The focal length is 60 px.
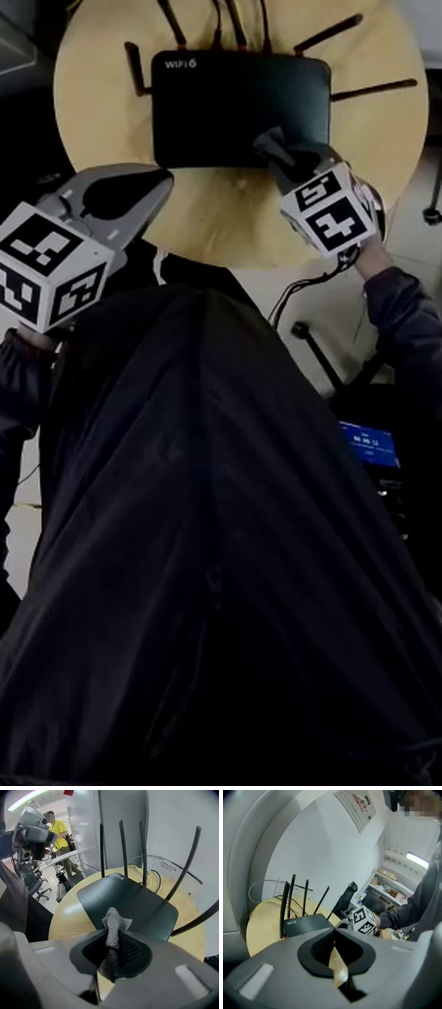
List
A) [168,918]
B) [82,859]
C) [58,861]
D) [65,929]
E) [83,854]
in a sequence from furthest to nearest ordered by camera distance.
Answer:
1. [58,861]
2. [82,859]
3. [83,854]
4. [65,929]
5. [168,918]

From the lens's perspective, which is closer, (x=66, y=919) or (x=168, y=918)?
(x=168, y=918)

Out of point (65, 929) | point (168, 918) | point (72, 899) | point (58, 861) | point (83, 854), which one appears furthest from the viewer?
point (58, 861)

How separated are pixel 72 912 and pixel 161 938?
0.242 metres

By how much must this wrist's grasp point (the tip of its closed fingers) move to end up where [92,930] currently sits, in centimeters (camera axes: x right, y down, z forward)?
(-4.2, 2.8, 4.8)

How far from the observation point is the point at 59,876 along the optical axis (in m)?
0.531

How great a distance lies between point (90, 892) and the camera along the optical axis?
182mm

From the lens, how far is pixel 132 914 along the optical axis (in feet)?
0.416

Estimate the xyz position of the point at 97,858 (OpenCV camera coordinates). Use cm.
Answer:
(-8.0, -25.7, 35.8)

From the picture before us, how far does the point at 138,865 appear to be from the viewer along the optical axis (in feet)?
2.130

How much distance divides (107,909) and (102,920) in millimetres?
28

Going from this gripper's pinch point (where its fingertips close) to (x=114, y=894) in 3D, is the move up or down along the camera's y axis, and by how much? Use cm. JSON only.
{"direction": "up", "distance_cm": 6.4}

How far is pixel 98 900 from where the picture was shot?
161 millimetres

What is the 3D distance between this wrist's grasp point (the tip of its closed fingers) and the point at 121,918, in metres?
0.032

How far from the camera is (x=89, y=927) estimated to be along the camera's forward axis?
0.530 ft

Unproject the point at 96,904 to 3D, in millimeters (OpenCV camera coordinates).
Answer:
(-31, 13, 152)

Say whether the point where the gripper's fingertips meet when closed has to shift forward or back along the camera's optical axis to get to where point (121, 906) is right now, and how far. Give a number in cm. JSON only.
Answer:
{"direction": "forward", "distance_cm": 3.4}

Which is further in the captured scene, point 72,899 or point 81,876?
point 81,876

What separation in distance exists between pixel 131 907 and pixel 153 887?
18.2 centimetres

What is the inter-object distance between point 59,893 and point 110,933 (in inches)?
31.72

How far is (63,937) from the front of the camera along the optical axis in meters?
0.146

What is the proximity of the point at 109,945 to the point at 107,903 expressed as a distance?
90mm

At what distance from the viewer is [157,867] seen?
32.9 centimetres

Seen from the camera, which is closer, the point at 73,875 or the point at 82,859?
the point at 82,859

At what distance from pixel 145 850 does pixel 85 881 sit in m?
0.279

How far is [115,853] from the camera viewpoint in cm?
39.0

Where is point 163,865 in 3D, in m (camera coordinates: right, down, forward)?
(0.321, -0.200, 0.287)
